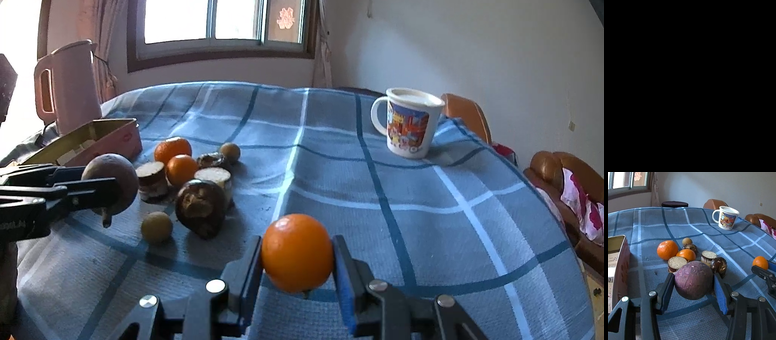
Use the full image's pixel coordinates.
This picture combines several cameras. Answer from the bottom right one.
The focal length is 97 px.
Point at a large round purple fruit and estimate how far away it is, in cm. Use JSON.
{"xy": [693, 280], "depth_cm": 9.5}
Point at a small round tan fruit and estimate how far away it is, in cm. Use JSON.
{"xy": [687, 241], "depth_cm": 25.0}
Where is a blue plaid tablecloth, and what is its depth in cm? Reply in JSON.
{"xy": [654, 223], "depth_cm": 33.8}
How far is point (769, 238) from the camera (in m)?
0.323
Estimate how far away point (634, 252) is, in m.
0.204
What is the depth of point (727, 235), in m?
0.373
